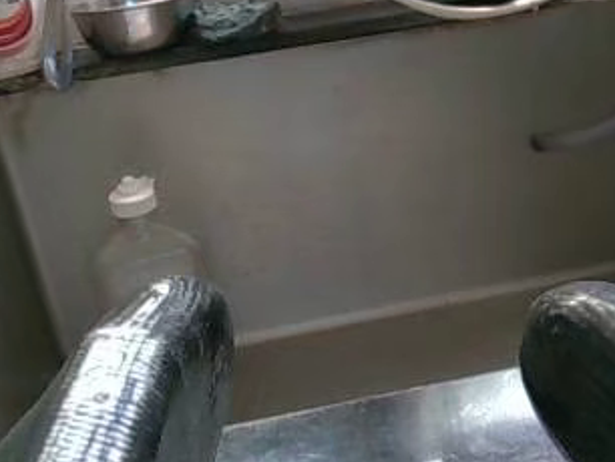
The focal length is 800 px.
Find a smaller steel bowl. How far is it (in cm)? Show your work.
Location: (131, 23)
Edge pixels: (80, 31), (191, 13)
Size in pixels = √((191 - 80)² + (31 - 13)²) = 112 px
Actual size ≈ 7.4 cm
Depth = focal length · actual size / size in pixels = 800 · 7.4 / 112 = 52.9 cm
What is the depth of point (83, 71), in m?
0.53
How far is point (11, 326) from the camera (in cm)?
48.8
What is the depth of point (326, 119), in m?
0.57
